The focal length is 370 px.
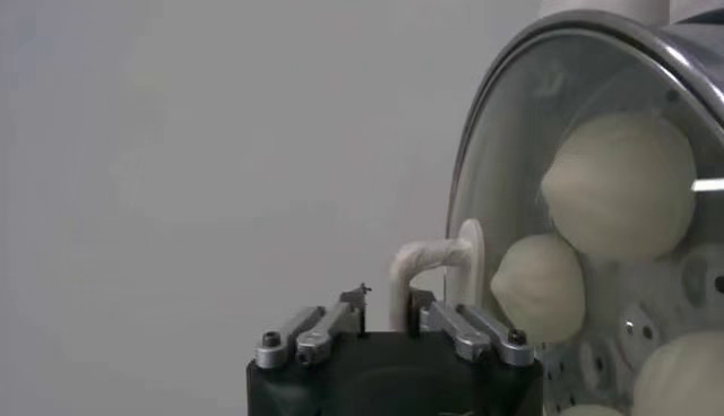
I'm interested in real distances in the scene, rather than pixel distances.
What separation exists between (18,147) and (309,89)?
37.5cm

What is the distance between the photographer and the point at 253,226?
0.479m

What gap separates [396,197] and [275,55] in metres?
0.236

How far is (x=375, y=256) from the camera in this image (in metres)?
0.490

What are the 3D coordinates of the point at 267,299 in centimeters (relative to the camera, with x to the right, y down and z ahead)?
(-12.6, 11.7, 48.6)

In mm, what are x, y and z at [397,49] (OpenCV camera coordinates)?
(43, -205, 475)

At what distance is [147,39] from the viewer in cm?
46.1

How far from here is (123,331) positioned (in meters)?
0.479

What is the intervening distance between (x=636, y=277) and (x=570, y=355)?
0.284ft

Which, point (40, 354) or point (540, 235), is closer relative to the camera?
point (540, 235)

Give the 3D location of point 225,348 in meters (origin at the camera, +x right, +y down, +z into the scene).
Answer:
(-0.182, 0.183, 0.487)

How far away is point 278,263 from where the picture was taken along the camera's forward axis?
0.484 m

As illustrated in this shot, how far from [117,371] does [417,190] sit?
459 millimetres

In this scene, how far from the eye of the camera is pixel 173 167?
18.51 inches

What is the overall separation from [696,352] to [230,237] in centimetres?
45.4

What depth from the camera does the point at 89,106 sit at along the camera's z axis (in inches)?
18.25

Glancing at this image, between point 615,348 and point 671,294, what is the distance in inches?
2.13

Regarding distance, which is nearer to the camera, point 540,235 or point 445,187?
point 540,235

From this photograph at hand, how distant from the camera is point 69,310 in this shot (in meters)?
0.476

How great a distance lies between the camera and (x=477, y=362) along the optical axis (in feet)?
0.501
